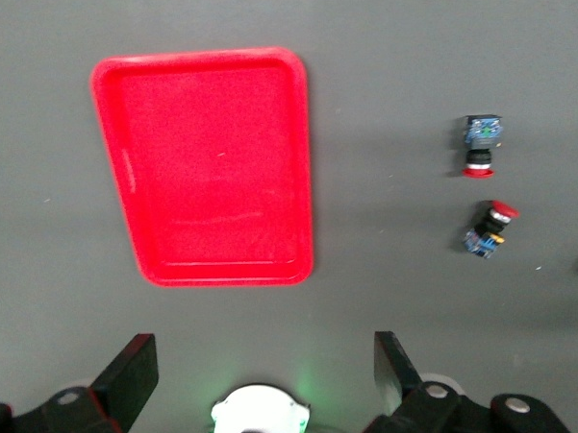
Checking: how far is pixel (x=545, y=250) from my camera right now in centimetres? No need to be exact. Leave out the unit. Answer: 55
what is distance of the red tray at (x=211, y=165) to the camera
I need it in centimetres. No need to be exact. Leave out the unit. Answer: 52
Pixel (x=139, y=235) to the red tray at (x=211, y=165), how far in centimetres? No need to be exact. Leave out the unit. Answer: 16
